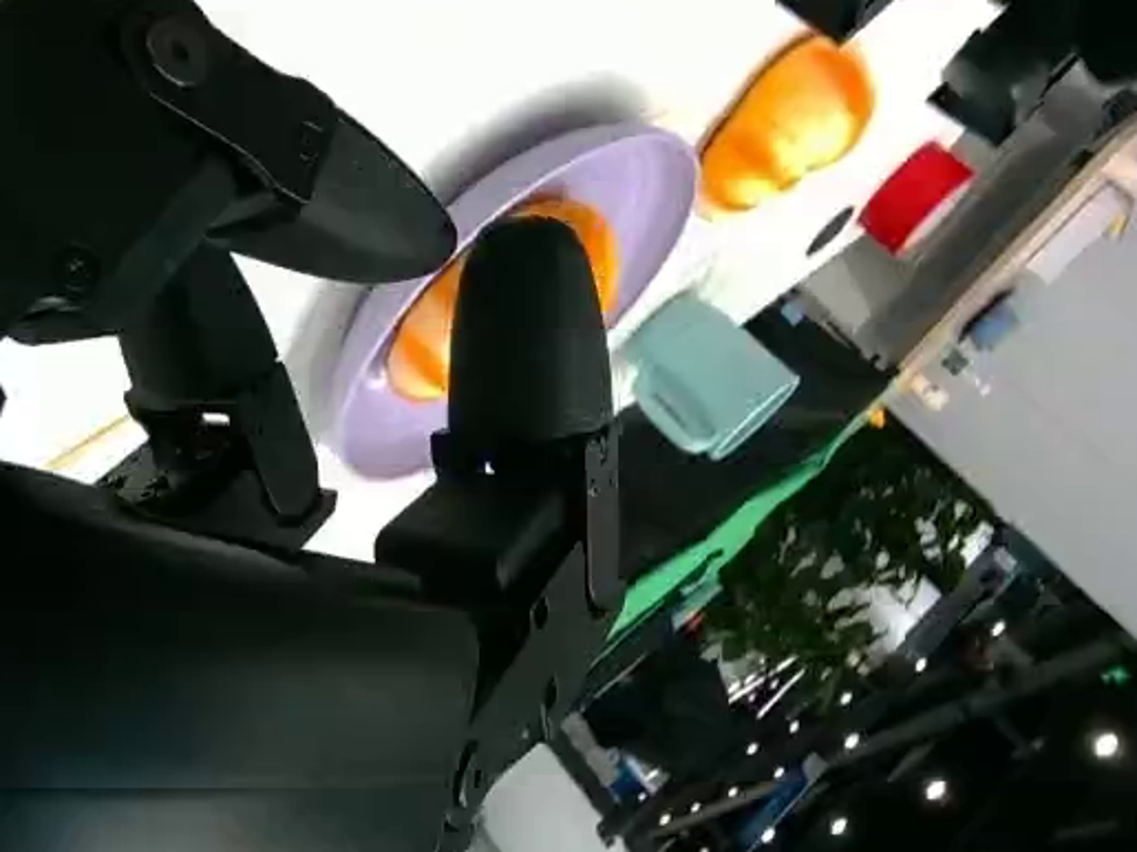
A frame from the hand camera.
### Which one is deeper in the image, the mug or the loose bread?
the mug

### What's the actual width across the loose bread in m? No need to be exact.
0.05 m

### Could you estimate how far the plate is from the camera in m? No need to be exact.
0.38 m

